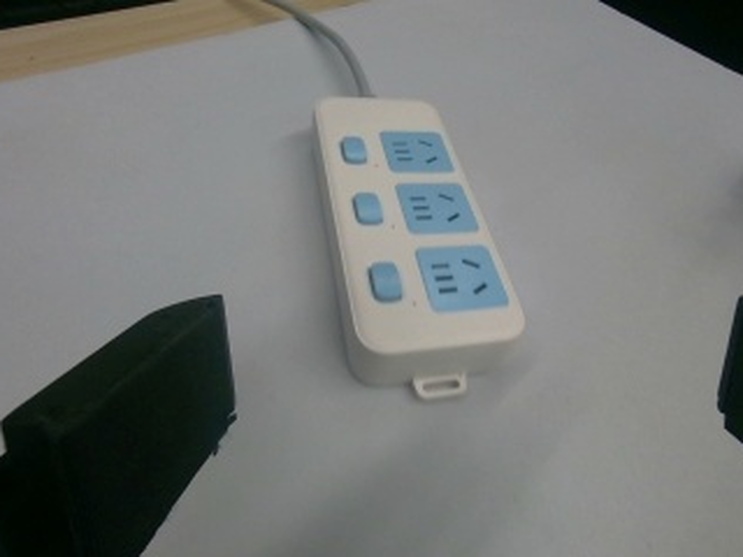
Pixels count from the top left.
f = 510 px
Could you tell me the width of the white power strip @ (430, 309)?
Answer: approx. 7.2 centimetres
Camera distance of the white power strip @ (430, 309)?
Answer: approx. 20.4 centimetres
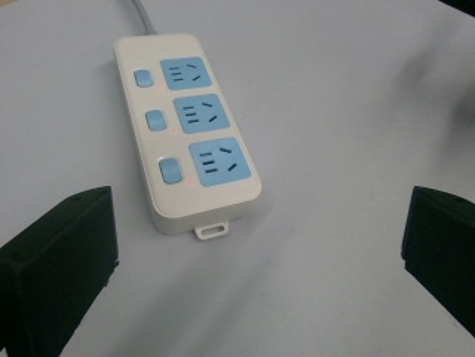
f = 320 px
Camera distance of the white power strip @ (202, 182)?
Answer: approx. 20.6 centimetres
